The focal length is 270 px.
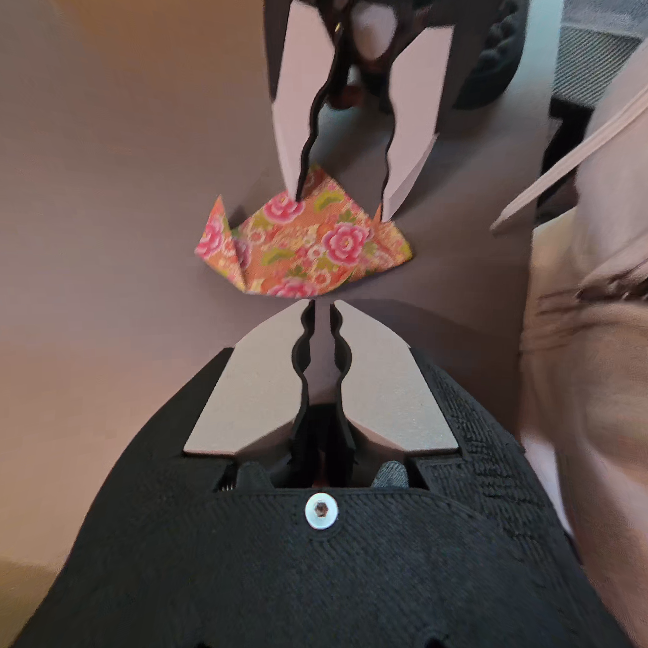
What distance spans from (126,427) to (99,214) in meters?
0.15

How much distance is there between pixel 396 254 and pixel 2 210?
0.29 m

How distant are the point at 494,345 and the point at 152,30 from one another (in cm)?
37.4

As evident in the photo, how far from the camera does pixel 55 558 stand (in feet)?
0.52

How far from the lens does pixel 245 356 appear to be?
0.09 m

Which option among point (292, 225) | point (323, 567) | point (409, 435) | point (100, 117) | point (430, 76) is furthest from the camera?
point (100, 117)

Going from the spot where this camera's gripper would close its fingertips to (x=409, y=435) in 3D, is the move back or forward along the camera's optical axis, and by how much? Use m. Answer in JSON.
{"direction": "back", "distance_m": 0.077}

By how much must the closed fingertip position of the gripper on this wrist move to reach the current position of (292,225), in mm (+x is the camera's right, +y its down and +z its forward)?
(-22, -61, 51)

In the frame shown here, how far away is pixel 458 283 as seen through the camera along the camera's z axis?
0.610ft

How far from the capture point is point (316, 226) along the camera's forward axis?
0.637ft

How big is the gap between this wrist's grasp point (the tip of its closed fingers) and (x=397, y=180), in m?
0.09

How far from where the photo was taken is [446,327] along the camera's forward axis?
7.09 inches

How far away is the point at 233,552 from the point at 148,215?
0.23 m

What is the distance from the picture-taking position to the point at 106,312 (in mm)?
187

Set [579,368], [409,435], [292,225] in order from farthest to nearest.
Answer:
[292,225]
[579,368]
[409,435]

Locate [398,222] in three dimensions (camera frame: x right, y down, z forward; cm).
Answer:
(5.4, -7.3, 19.5)

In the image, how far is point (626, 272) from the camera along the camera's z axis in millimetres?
88

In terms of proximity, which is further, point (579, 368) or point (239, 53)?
point (239, 53)

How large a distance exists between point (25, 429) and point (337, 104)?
0.29m

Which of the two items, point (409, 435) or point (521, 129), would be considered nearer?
point (409, 435)

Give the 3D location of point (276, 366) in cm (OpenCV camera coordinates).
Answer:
(-1.5, 1.4, 8.7)

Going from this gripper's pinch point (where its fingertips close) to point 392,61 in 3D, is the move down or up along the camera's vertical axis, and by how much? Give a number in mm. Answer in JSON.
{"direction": "up", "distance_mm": 120}

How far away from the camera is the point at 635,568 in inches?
3.32

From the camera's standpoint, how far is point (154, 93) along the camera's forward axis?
0.22m

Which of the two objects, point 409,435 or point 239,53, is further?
point 239,53

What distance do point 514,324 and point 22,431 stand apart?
32.3 cm

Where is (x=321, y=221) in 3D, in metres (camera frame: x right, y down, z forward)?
(-0.002, -0.073, 0.195)
